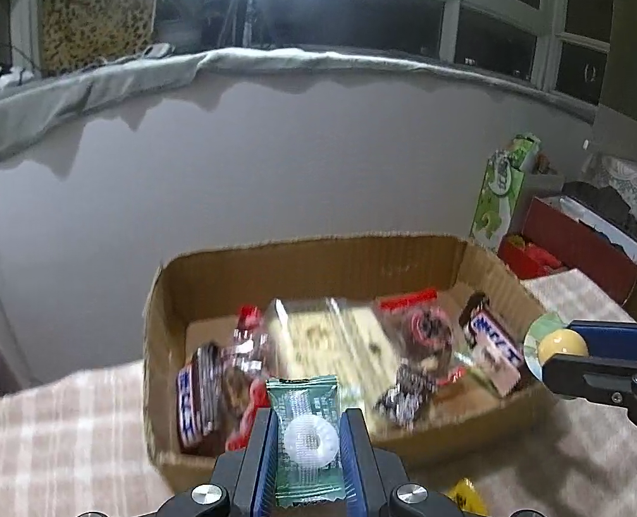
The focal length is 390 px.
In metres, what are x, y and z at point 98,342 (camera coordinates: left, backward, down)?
(0.441, -0.677, 0.155)

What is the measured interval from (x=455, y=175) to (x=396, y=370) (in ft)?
2.37

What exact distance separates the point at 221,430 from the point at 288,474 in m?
0.09

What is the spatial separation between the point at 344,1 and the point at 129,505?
1.57 metres

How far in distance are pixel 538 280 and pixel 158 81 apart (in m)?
0.58

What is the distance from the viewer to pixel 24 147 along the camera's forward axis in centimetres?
46.0

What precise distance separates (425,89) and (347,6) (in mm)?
842

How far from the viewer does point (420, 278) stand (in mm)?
341

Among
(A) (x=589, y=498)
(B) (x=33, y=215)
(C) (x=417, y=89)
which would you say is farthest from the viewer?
(C) (x=417, y=89)

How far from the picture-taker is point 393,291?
1.110ft

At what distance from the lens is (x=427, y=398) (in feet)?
0.68

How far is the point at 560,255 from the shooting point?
2.539 feet

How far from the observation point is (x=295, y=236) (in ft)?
2.48

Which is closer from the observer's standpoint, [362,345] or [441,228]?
[362,345]

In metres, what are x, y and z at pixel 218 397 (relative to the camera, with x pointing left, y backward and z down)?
(0.054, -0.195, 0.074)

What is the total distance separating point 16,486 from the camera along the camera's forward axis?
0.524 feet

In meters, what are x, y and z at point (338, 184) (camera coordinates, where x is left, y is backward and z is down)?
(-0.038, -0.740, -0.143)

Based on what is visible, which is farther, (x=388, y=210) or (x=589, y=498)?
(x=388, y=210)

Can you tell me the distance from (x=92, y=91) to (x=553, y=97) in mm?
1045

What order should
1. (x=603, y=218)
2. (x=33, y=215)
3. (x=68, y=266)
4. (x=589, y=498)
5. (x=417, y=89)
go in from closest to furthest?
(x=589, y=498) < (x=33, y=215) < (x=68, y=266) < (x=417, y=89) < (x=603, y=218)

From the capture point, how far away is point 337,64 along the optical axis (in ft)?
2.03

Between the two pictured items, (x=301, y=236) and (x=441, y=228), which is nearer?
(x=301, y=236)

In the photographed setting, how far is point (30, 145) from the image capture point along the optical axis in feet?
1.53
